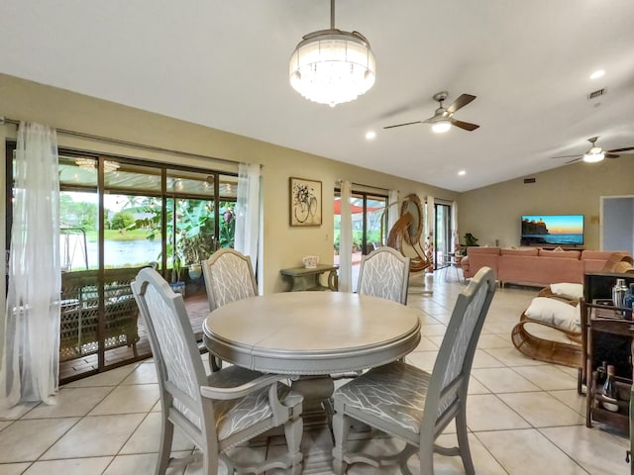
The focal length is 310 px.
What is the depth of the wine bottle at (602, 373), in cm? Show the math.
Edge pixels: (602, 363), (600, 387)
Physical size ≈ 16.2 cm
Size in pixels = √((602 − 600)² + (387 − 363)²) = 24 px
Distance from the camera = focal length × physical size / size in pixels = 310 × 16.2 / 24 = 209.2 cm
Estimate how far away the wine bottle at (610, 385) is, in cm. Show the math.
Edge pixels: (607, 365), (612, 411)
Physical size ≈ 28.9 cm
Size in pixels = √((612 − 607)² + (411 − 365)²) = 46 px
Distance from the camera = focal length × physical size / size in pixels = 310 × 28.9 / 46 = 194.8 cm
